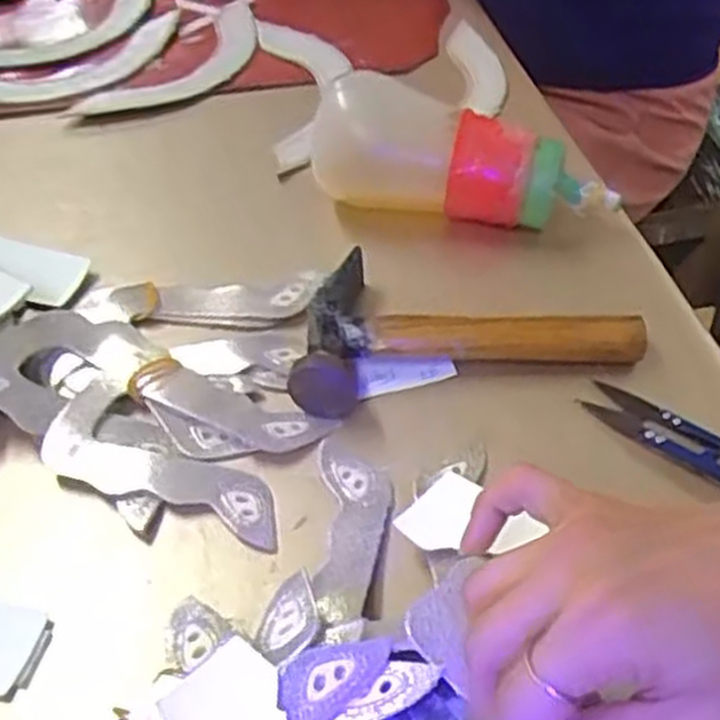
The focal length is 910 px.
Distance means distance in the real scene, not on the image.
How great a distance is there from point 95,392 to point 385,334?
0.415ft

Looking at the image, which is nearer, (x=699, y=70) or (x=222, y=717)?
(x=222, y=717)

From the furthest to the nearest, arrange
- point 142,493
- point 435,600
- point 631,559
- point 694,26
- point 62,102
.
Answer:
point 694,26, point 62,102, point 142,493, point 435,600, point 631,559

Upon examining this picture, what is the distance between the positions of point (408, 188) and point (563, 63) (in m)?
0.306

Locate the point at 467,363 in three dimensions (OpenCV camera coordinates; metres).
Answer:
(0.050, 0.002, 0.418)

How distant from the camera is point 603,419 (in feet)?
1.290

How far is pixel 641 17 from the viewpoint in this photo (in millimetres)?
703

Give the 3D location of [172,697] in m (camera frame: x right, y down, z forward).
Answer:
(-0.058, 0.105, 0.285)

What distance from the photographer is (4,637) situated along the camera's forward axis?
1.128 ft

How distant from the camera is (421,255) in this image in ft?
1.591

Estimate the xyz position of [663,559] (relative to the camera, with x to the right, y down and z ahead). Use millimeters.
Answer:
(82, 54, 236)

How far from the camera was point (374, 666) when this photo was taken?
0.966 feet

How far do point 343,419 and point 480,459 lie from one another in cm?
6.4

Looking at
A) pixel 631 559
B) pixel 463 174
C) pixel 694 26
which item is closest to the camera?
pixel 631 559

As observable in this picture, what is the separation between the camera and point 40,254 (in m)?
0.485

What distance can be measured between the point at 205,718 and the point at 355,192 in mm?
290

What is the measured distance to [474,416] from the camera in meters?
0.404

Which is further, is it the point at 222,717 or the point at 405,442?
the point at 405,442

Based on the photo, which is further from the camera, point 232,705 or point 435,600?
point 435,600

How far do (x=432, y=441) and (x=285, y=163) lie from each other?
0.210 metres

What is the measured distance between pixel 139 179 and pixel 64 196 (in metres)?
0.040

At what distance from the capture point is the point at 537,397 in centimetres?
40.6

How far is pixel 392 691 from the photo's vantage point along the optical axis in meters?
0.291
